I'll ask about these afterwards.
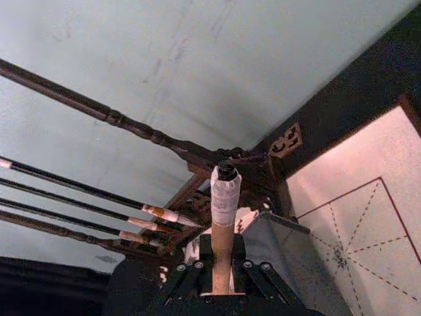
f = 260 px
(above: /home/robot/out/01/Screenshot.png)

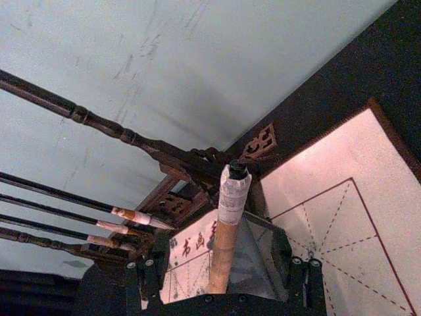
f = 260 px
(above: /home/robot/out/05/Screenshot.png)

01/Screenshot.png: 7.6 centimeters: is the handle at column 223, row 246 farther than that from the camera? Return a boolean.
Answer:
True
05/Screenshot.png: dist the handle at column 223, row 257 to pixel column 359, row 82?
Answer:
Around 20.7 centimeters
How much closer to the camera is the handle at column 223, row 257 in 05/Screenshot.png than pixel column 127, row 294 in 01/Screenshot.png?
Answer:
52.4 centimeters
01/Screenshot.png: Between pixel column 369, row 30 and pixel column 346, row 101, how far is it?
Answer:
Around 7.6 centimeters
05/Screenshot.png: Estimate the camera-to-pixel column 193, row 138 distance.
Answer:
Around 39.1 centimeters
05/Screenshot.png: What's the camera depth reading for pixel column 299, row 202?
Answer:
Around 24.9 centimeters
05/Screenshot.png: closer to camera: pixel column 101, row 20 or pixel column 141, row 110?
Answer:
Pixel column 101, row 20
